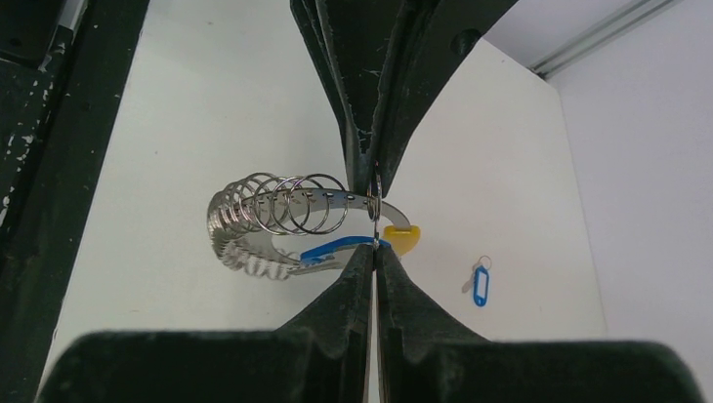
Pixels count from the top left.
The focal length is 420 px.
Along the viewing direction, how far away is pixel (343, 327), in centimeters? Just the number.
7.8
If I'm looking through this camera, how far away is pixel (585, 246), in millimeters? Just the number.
678
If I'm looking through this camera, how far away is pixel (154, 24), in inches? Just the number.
14.3
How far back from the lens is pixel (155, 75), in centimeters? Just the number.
34.9
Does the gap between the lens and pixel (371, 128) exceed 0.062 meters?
Yes
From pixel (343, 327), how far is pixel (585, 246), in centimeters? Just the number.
71.5
